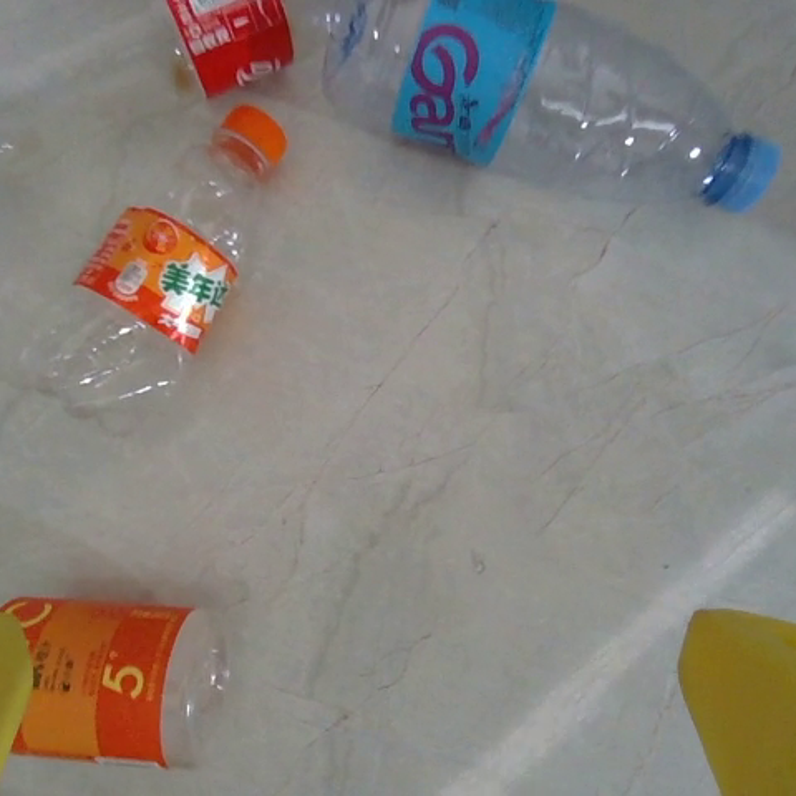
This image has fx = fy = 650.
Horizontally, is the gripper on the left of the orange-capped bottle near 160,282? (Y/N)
N.
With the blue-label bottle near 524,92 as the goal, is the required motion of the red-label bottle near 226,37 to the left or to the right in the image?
Right.
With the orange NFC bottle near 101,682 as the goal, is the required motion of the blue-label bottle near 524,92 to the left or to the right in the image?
Left.
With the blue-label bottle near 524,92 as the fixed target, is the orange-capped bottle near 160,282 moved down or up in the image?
Up.
